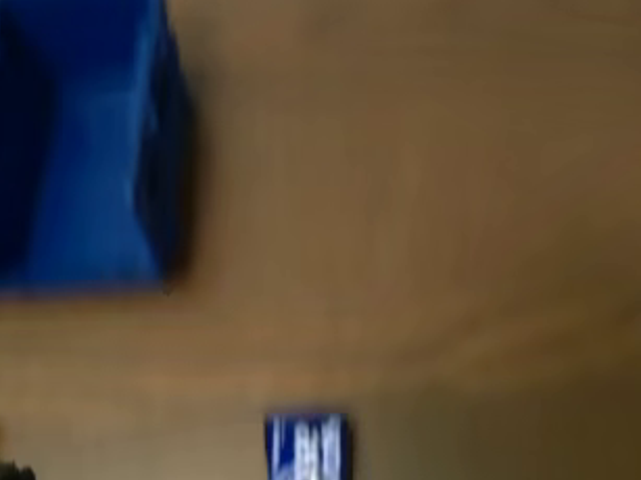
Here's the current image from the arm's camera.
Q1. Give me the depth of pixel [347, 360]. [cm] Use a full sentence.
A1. In camera coordinates, pixel [347, 360] has a depth of 35.0 cm.

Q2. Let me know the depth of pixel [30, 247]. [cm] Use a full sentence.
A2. Pixel [30, 247] is at a depth of 39.5 cm.

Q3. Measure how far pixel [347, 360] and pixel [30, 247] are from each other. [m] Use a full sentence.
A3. From pixel [347, 360] to pixel [30, 247] it is 0.192 m.

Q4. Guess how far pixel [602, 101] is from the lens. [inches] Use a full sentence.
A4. In this image, the depth of pixel [602, 101] is roughly 16.7 in.

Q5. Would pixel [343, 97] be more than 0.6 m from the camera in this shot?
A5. No

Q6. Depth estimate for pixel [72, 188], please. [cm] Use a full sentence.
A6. Pixel [72, 188] is at a depth of 41.8 cm.

